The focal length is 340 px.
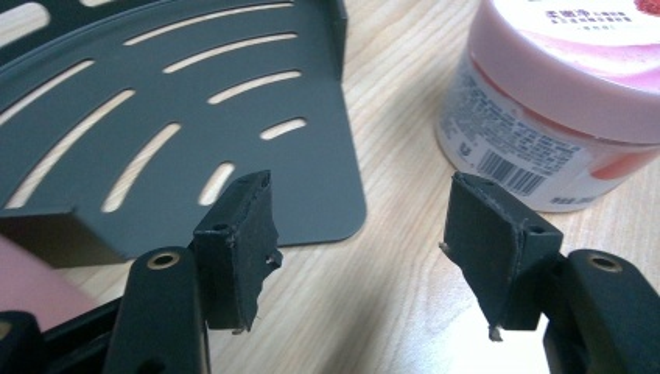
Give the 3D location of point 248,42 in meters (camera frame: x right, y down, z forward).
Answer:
(-0.053, -0.093, 0.217)

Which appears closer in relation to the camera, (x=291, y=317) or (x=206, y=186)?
(x=291, y=317)

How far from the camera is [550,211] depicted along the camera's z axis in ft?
0.505

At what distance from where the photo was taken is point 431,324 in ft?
0.415

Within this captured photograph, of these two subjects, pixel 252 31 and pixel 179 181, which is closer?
pixel 179 181

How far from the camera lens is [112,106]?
180mm

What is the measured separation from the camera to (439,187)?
16.2cm

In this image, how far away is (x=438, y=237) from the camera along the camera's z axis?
147 mm

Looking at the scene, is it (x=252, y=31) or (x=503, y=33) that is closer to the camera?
(x=503, y=33)

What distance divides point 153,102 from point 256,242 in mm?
141

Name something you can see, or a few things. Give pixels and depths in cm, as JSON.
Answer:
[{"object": "dark slotted tray", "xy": [156, 133], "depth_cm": 17.1}, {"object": "tub", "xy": [561, 100], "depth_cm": 11.2}]

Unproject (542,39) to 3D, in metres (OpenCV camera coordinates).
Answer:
(0.072, -0.050, 0.114)

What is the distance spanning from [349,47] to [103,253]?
17.9 cm

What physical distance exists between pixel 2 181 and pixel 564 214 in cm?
25.7

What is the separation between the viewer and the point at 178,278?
0.202 ft

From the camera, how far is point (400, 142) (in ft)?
0.580

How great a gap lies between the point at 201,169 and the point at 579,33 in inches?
6.32

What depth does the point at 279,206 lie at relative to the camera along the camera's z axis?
0.149 meters
